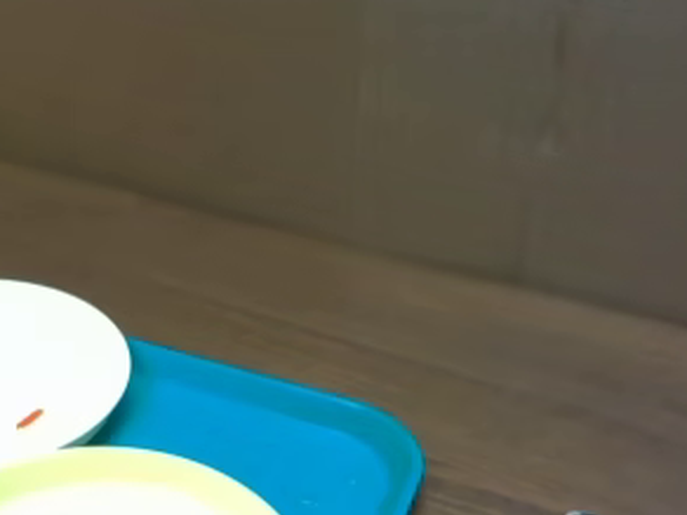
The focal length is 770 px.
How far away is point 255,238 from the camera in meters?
0.708

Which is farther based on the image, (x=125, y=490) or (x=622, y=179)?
(x=622, y=179)

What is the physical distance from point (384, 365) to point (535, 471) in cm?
12.0

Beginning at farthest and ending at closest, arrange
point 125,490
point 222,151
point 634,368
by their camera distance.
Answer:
point 222,151 > point 634,368 > point 125,490

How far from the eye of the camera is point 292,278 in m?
0.630

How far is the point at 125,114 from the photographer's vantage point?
2.535ft

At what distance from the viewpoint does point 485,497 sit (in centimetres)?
40.7

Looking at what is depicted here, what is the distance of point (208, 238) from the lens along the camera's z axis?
0.699m

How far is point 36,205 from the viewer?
745mm

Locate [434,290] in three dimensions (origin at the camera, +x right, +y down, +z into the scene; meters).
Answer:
(0.068, 0.026, 0.635)

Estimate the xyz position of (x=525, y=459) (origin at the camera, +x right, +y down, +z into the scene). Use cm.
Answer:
(9.5, 11.0, 43.9)

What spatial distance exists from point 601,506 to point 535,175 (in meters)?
0.284

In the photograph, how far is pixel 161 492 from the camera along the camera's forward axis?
1.173 ft

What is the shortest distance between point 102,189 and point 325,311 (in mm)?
355

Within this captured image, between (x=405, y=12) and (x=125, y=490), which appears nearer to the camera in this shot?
(x=125, y=490)

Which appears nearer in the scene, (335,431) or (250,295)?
(335,431)

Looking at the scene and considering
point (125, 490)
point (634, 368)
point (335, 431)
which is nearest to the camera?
point (125, 490)

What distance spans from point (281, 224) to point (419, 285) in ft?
0.534

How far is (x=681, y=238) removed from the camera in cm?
60.0

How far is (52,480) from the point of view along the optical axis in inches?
13.67

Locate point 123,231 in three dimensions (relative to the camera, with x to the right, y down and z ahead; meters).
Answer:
(-0.206, -0.025, 0.695)

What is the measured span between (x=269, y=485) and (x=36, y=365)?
169 mm

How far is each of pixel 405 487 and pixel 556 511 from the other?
7.5cm
